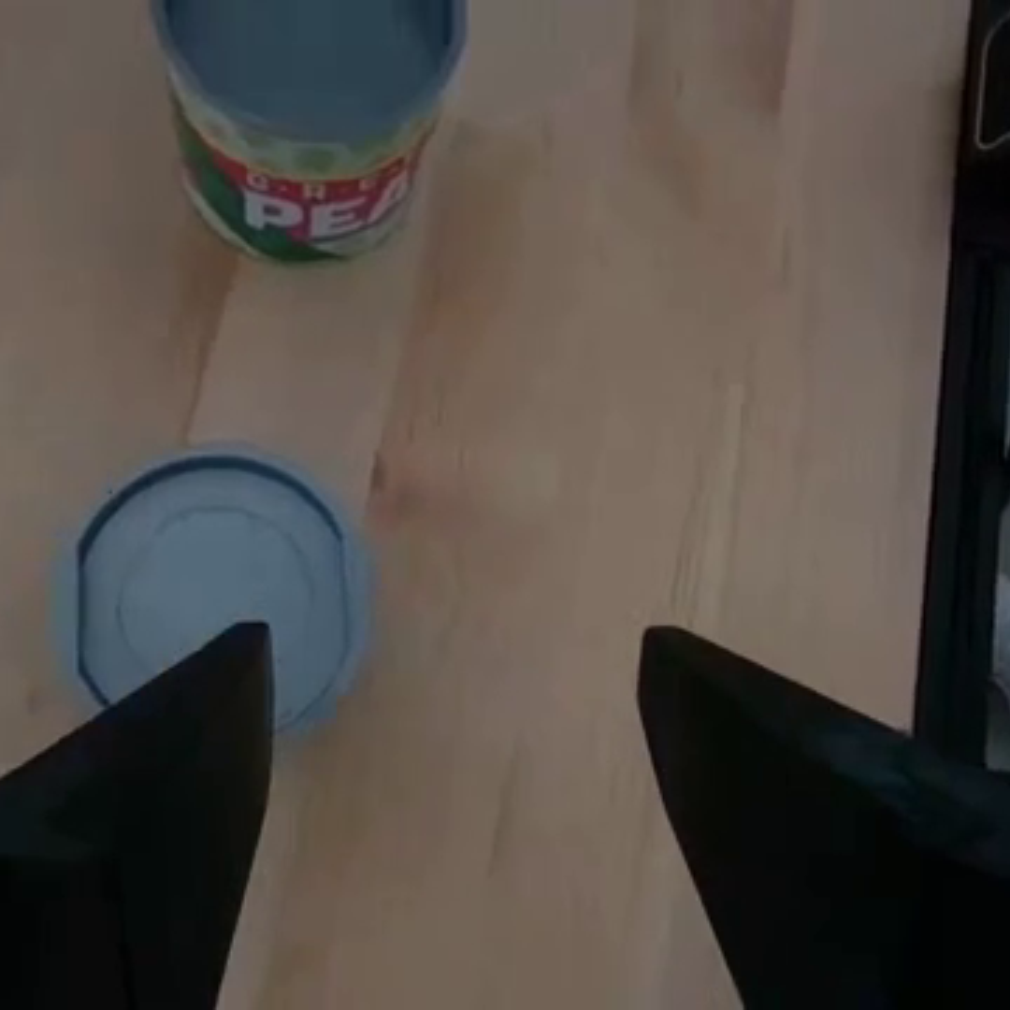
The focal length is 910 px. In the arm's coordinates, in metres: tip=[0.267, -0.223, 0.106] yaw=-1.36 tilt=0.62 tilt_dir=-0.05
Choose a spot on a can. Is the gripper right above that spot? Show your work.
Can: pixel (310, 79)
Going straight down, the gripper lands at: (348, 707)
Gap right in the image ≈ -0.017 m
Gap up in the image ≈ 0.125 m
Image right, in the arm's axes = (cos(yaw), sin(yaw)) = (cos(-1.36), sin(-1.36)) = (0.209, -0.978)
Image up, in the arm's axes = (-sin(yaw), cos(yaw)) = (0.978, 0.209)
Move = gap right · image right + gap up · image up = -0.017 · (0.209, -0.978) + 0.125 · (0.978, 0.209) = (0.119, 0.043) m
Goal = tip + move = (0.267, -0.223) + (0.119, 0.043) = (0.386, -0.180) m
Length of the move = √(0.119² + 0.043²) = 0.127 m
Lined up (within 0.02 m)? 0.127 ≥ 0.02, so no
